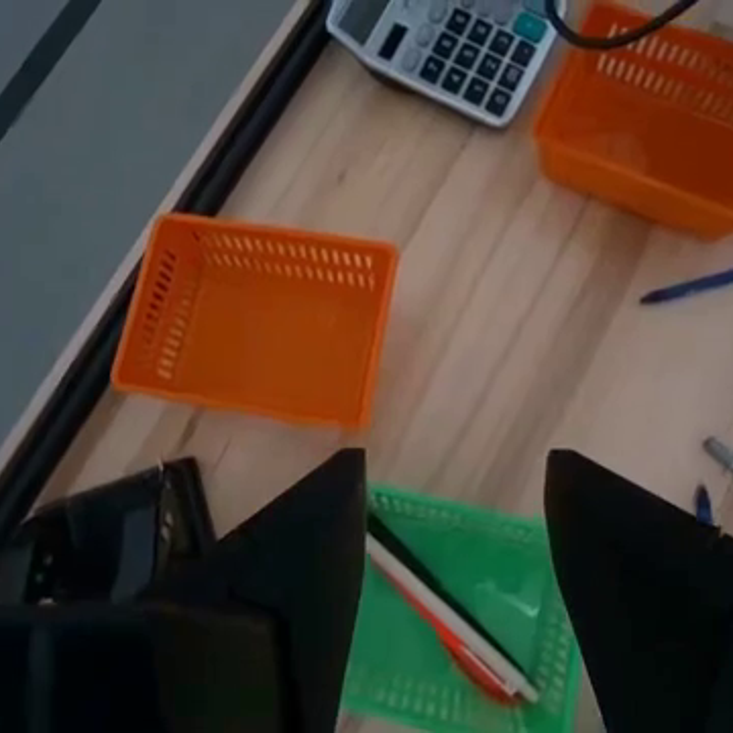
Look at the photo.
Current distance from fingertips to the red pen located at (444, 615) in centimetres?
29.0
